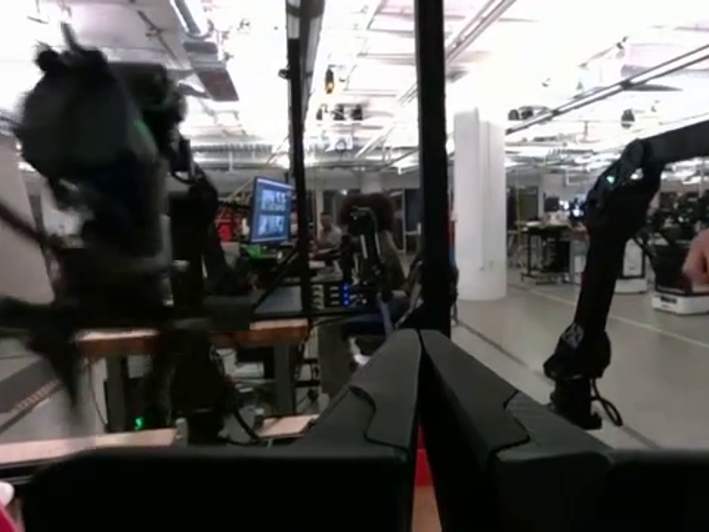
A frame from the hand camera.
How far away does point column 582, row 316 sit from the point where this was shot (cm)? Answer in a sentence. From the lens, point column 582, row 316 is about 78.5 cm away.
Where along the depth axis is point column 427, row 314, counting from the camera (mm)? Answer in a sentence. The distance from the camera to point column 427, row 314 is 749 mm.
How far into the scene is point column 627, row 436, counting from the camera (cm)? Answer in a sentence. The estimated depth of point column 627, row 436 from the camera is 264.1 cm.
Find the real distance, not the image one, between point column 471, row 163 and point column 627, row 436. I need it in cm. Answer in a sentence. Going straight from point column 471, row 163 to point column 627, row 436 covers 318.4 cm.
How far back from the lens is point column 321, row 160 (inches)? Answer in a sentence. Point column 321, row 160 appears at a camera distance of 209.6 in.
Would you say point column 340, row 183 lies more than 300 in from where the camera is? nope
